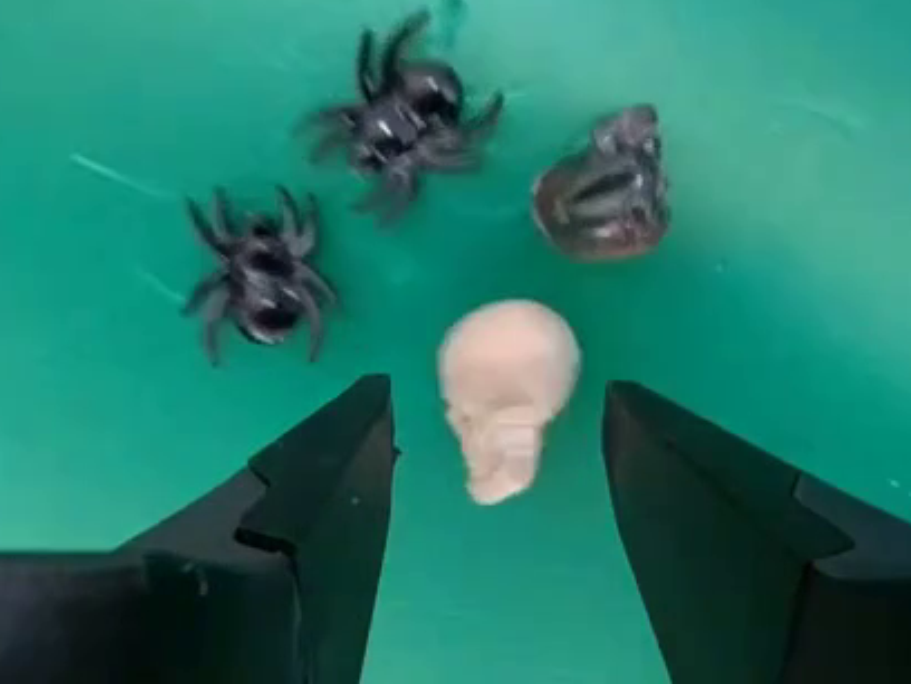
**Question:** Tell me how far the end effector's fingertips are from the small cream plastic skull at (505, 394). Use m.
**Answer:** 0.005 m

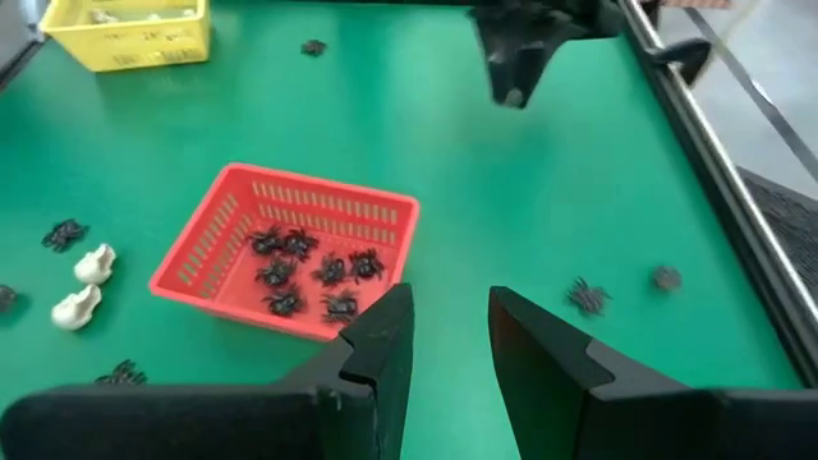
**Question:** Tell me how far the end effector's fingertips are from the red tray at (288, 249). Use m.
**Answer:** 0.254 m

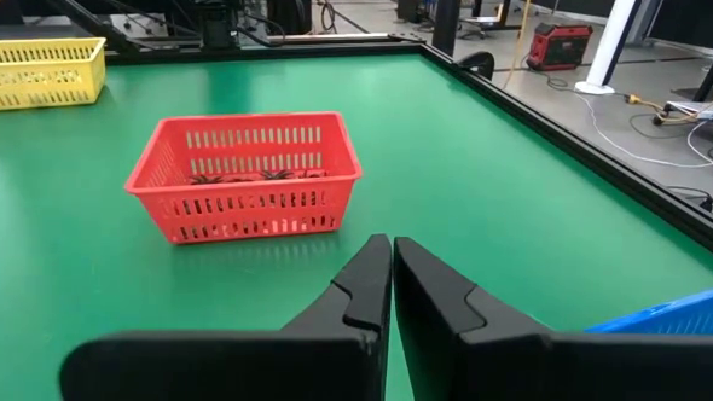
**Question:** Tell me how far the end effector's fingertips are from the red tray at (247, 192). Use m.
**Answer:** 0.186 m

